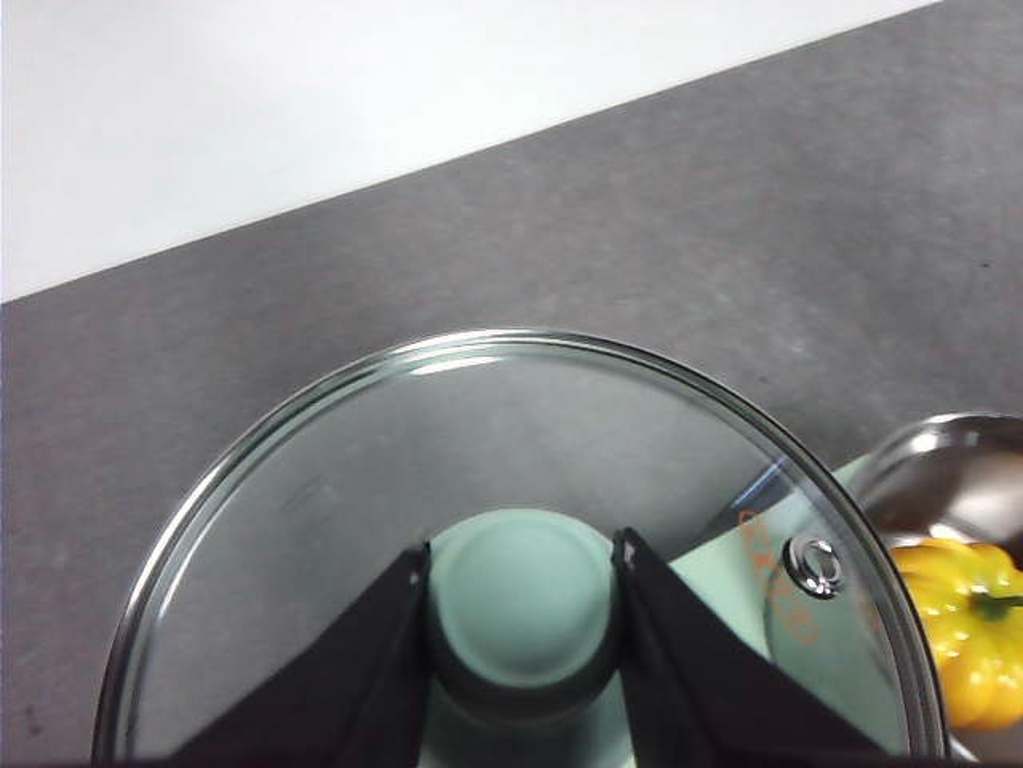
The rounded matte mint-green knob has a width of 2.6 cm.
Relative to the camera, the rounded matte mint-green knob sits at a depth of 10.5 cm.
